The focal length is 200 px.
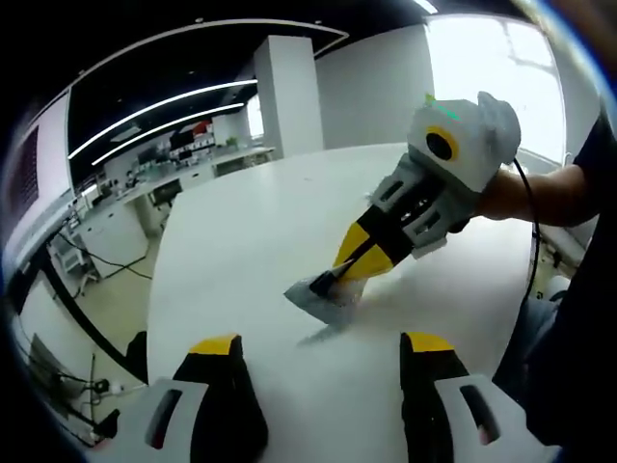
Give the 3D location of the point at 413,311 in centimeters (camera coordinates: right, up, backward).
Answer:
(8.7, -6.2, -16.5)

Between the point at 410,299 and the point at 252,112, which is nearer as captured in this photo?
the point at 410,299

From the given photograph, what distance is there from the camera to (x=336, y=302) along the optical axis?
172 millimetres

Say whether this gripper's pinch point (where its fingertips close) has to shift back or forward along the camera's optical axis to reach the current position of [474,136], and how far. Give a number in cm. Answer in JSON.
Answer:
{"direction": "back", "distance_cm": 4.4}

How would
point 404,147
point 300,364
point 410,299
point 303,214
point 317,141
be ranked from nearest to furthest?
point 300,364 < point 410,299 < point 303,214 < point 404,147 < point 317,141

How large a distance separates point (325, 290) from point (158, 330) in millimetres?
191

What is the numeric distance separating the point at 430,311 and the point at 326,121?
3846mm

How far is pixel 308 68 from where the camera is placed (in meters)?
2.15

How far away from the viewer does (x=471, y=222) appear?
287 millimetres

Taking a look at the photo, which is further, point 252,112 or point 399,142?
point 252,112

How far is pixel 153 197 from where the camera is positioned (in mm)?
2144

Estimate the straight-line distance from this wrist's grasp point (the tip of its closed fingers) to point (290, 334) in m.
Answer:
0.05

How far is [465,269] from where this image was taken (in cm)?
19.6

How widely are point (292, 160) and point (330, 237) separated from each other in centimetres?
80.4

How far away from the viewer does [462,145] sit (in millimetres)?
87

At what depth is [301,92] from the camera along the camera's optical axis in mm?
2297

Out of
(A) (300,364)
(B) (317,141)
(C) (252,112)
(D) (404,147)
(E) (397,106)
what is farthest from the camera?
(C) (252,112)

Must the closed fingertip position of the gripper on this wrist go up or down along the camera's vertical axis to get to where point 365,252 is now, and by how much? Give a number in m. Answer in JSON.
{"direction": "up", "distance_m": 0.043}

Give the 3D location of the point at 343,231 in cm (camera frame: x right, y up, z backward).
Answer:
(3.8, 1.8, -30.2)

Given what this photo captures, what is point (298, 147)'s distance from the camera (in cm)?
266.3

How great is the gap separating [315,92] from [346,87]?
25.21 inches

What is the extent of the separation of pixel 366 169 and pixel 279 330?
60.8 cm

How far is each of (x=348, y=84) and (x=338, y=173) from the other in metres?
3.06

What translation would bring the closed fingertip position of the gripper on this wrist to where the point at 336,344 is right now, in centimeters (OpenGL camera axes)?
(1.8, -3.0, -2.4)

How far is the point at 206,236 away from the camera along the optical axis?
33.7cm

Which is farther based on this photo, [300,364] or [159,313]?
[159,313]

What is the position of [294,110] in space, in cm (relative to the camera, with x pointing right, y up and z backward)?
(-32.7, 183.4, -238.6)
